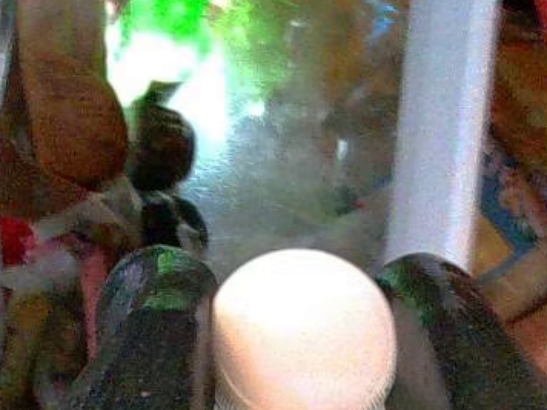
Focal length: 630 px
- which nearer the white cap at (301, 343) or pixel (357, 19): The white cap at (301, 343)
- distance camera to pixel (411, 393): 8.2 centimetres
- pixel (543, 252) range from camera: 34.0 centimetres
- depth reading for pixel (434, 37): 22.7 centimetres
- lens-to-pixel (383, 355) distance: 8.4 centimetres
